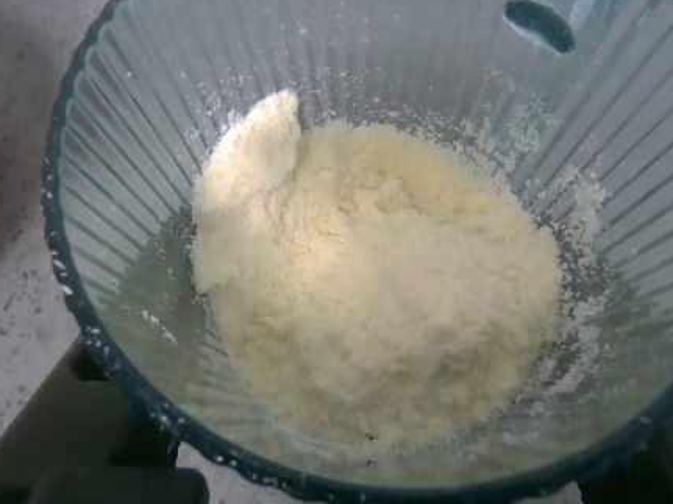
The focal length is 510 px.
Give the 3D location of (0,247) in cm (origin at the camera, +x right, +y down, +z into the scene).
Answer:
(-13.5, -0.2, 20.0)

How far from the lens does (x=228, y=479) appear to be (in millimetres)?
174

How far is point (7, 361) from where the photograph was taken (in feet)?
0.610

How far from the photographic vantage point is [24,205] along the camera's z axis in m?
0.205

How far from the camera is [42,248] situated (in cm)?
20.0

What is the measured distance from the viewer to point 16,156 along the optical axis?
0.212 m

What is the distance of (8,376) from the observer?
18.4 cm

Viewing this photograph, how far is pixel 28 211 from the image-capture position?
0.671 feet

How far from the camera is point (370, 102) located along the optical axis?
12.5 cm

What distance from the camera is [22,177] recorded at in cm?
20.9
